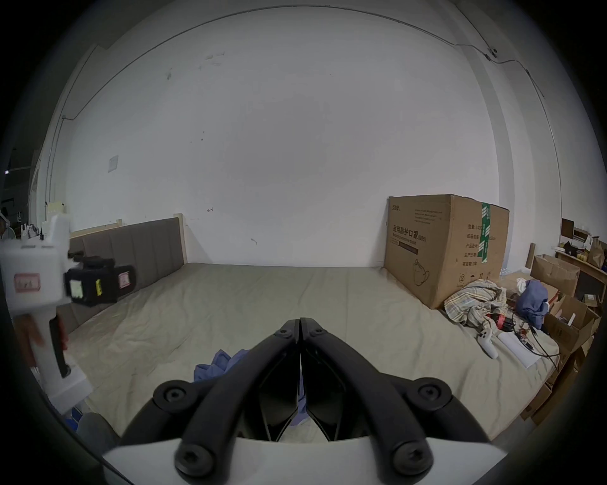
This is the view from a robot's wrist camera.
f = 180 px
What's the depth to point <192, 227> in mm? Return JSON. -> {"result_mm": 1190}
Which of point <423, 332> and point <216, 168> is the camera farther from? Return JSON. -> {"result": "point <216, 168>"}
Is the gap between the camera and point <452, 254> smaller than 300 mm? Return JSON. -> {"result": false}
